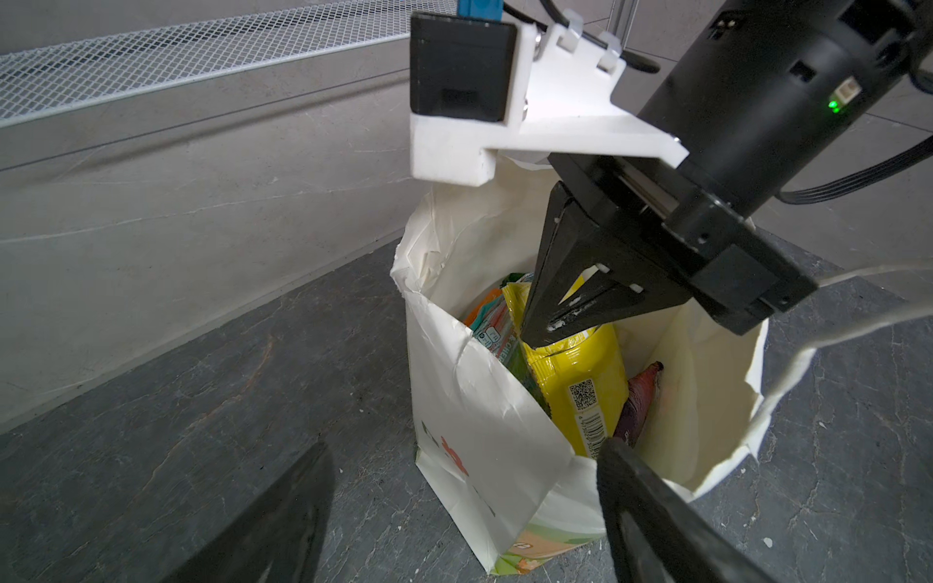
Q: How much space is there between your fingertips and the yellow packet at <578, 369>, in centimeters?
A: about 13.4 cm
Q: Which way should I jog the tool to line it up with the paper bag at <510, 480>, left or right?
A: right
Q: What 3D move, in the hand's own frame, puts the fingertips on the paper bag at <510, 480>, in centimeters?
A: right: 2.1 cm, down: 6.1 cm, forward: 3.4 cm
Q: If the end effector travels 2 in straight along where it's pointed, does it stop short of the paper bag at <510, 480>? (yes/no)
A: no
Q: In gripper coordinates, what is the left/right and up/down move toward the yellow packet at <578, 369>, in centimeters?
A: right: 7.2 cm, down: 5.5 cm
